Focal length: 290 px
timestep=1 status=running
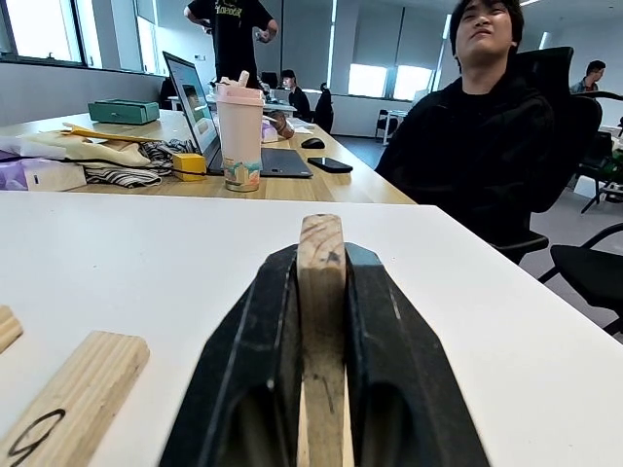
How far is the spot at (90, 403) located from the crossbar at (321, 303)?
14 centimetres.
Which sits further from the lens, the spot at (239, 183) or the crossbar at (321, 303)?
The spot at (239, 183).
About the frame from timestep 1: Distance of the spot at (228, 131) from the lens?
50 centimetres.
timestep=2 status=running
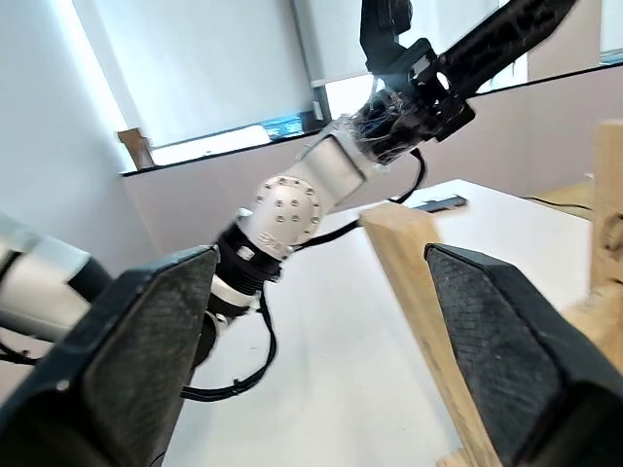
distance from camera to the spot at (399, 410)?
30 centimetres.
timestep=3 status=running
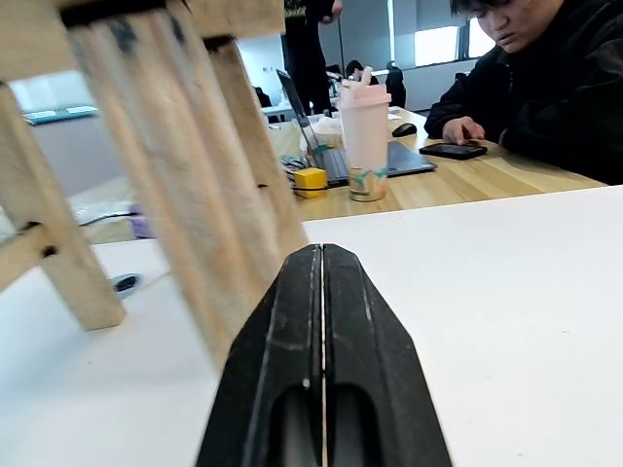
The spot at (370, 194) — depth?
51 centimetres.
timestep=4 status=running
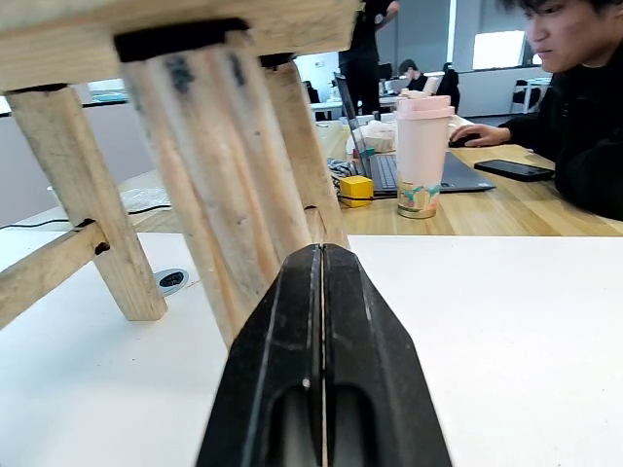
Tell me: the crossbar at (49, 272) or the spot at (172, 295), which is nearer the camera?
The crossbar at (49, 272).
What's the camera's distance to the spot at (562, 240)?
37 centimetres.
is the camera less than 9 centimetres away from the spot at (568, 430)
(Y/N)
N.
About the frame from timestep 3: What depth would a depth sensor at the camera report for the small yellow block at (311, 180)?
58 centimetres.
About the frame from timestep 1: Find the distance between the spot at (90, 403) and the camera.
14 centimetres.
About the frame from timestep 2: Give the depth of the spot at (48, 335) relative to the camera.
22 centimetres.
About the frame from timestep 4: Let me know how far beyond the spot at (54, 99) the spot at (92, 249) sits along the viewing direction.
4 centimetres.
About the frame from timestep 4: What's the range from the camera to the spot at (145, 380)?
24 centimetres.
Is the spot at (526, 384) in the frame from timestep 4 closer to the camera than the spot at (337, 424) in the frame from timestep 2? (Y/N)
Y.
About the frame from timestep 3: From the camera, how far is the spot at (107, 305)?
28 centimetres.
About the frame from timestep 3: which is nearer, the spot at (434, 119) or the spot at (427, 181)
The spot at (427, 181).
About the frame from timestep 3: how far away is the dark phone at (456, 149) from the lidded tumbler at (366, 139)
38 centimetres.
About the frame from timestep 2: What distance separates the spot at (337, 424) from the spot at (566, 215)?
61 centimetres.
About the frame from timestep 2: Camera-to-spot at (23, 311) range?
21 centimetres.
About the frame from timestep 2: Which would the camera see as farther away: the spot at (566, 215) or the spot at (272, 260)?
The spot at (566, 215).
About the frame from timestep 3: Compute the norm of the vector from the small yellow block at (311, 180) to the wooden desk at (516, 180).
36 centimetres.
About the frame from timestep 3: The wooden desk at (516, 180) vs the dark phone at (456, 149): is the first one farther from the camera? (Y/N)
N.
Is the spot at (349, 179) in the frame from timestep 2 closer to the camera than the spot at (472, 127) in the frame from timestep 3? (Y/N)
Y.
